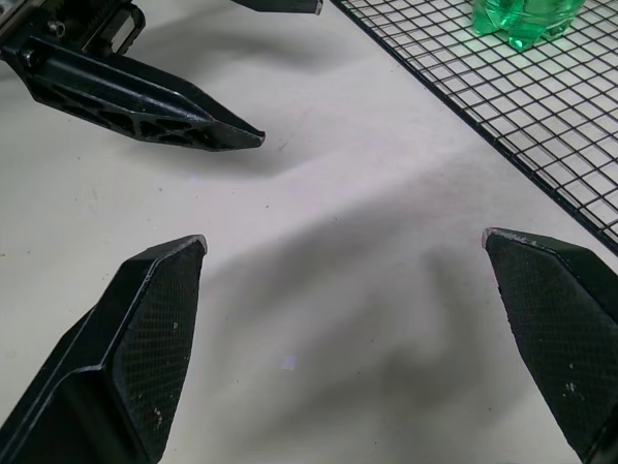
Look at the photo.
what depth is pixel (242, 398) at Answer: 13.2 centimetres
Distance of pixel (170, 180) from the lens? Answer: 18.6 centimetres
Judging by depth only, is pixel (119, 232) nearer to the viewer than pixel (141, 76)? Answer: no
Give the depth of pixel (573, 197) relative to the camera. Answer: 18.0 centimetres
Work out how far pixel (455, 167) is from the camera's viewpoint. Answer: 19.1 centimetres
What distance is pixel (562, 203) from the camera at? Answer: 17.8 centimetres
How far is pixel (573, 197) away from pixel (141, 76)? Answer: 18.1 centimetres
